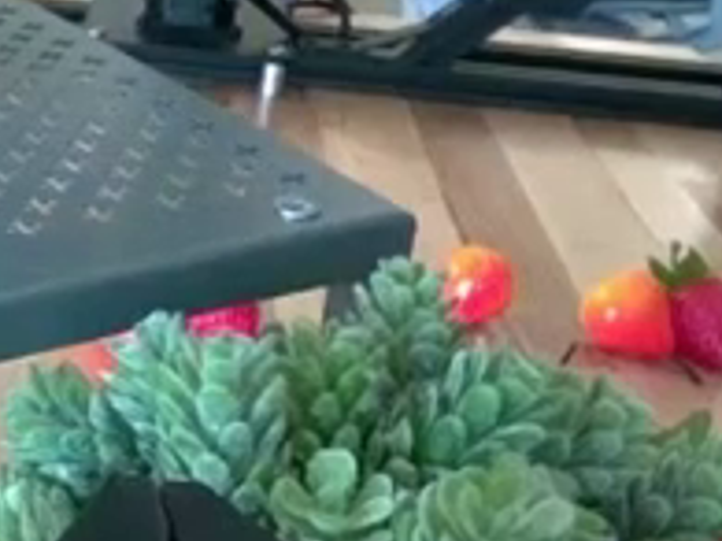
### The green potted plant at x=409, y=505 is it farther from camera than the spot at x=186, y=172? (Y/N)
N

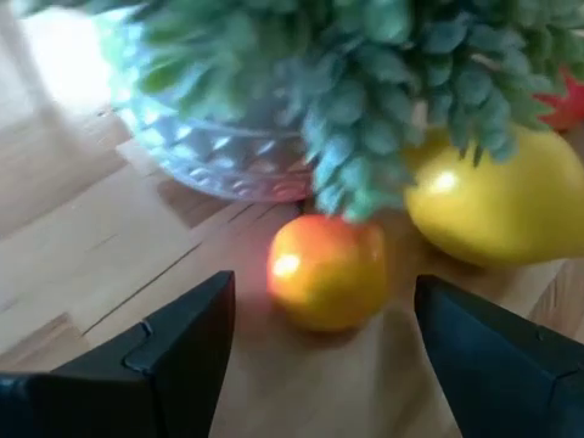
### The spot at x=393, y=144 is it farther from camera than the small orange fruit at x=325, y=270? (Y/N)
N

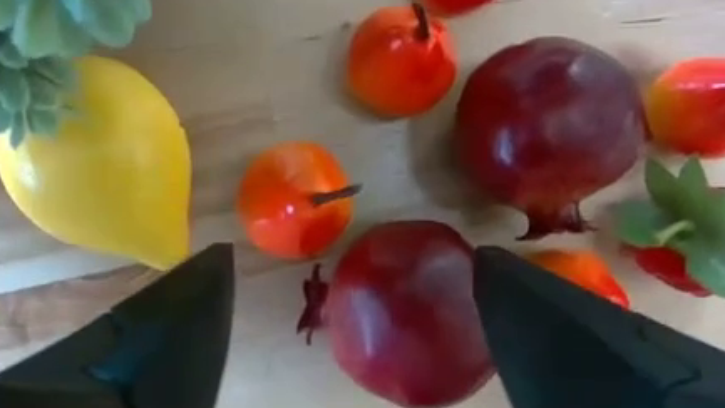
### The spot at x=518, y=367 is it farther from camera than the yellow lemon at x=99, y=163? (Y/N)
N

